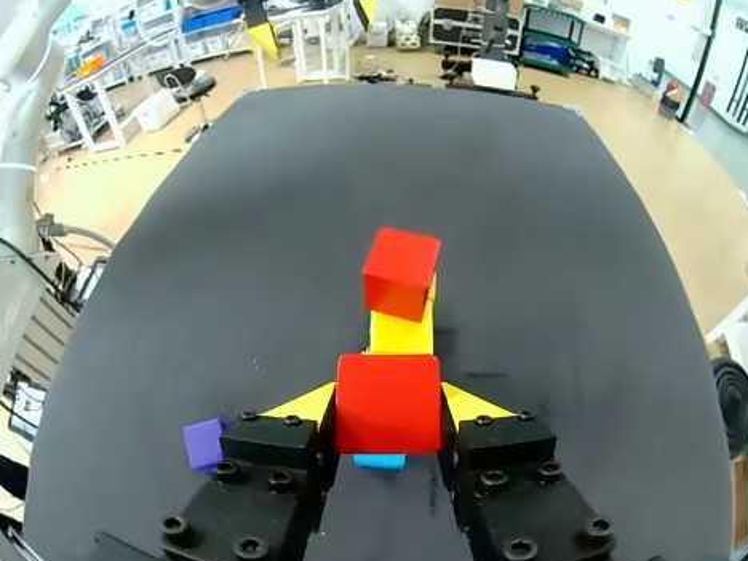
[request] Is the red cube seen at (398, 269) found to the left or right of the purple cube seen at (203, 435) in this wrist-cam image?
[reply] right
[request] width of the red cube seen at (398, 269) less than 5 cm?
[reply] Yes.
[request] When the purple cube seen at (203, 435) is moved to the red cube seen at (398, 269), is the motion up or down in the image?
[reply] up
